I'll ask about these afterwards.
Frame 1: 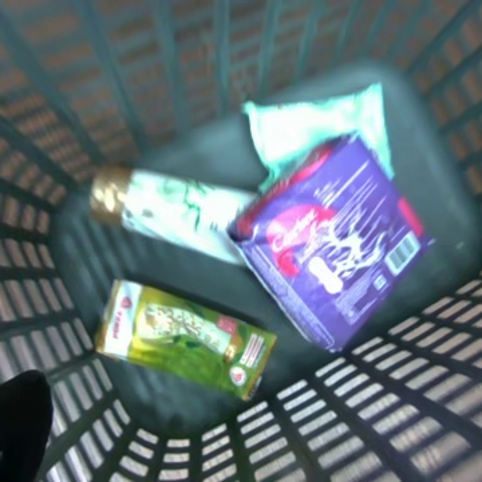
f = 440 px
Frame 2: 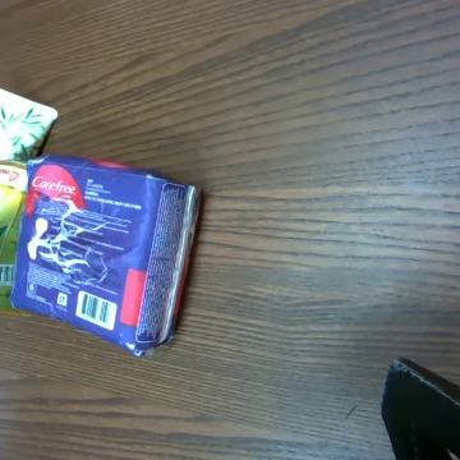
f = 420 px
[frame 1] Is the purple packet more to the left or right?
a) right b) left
a) right
